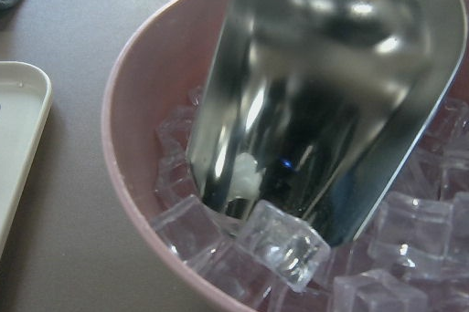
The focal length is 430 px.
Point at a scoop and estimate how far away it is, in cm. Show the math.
Location: (278, 125)
Endpoints: (217, 46), (435, 109)
Span in the image = sqrt((435 - 217)^2 + (109 - 46)^2) = 227 px
Physical span ≈ 9.4 cm
Distance from the camera = focal length * physical span / span in the image = 430 * 9.4 / 227 = 17.8 cm
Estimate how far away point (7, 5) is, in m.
0.346
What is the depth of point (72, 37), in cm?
33.3
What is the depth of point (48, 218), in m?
0.237
